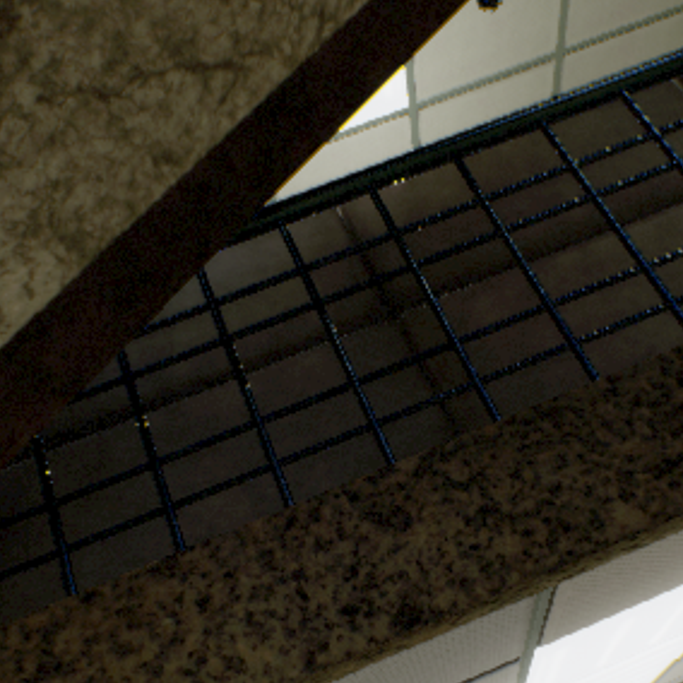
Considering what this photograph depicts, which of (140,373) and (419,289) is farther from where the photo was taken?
(419,289)

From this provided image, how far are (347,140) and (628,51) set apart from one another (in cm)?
197

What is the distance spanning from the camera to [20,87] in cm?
136

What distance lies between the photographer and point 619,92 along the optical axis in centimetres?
223

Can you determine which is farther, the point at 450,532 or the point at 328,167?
the point at 328,167

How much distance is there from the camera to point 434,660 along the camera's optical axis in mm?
1770

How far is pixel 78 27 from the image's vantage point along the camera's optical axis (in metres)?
1.40

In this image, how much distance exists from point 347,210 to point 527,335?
0.66m

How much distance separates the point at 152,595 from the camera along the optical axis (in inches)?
51.4

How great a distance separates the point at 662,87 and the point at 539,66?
3.03 m

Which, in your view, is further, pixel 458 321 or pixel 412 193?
pixel 412 193

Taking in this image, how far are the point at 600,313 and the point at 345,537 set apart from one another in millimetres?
972

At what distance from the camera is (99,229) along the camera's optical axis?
5.22ft

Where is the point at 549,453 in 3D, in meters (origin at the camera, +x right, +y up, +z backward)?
(0.38, -0.21, -1.34)

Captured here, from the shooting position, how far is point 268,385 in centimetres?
195

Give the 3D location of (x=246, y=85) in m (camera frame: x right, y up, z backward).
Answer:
(-0.19, 0.50, -1.75)

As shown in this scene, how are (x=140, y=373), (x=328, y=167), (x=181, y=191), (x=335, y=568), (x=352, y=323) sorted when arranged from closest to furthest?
(x=335, y=568) < (x=181, y=191) < (x=140, y=373) < (x=352, y=323) < (x=328, y=167)

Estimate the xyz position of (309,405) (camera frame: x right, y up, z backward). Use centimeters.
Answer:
(-7, -16, -181)

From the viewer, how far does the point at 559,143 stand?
216 cm

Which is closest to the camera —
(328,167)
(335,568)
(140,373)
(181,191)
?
(335,568)

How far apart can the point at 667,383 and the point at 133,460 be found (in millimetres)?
1227

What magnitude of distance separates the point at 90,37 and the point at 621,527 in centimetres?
120

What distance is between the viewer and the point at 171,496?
71.3 inches
